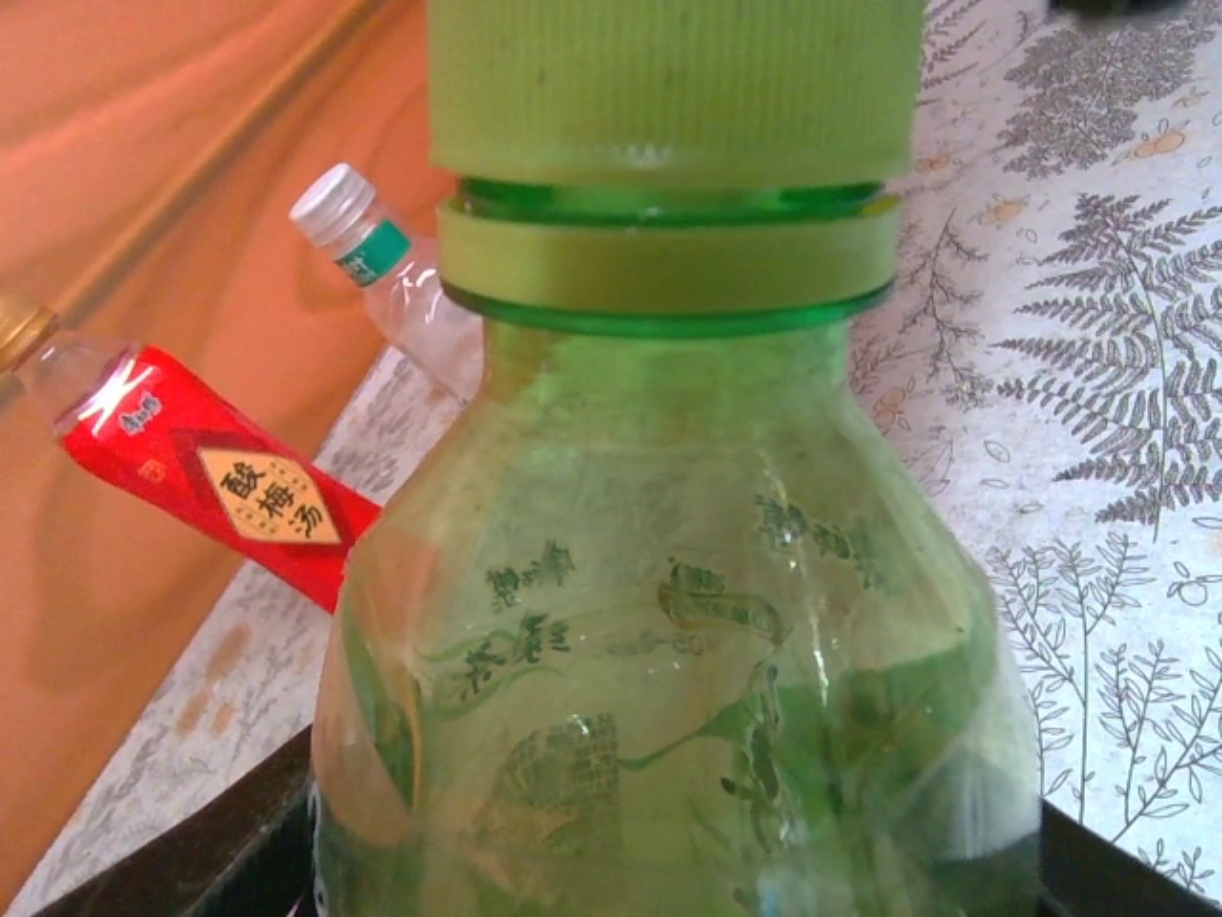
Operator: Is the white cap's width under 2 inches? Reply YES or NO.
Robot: YES
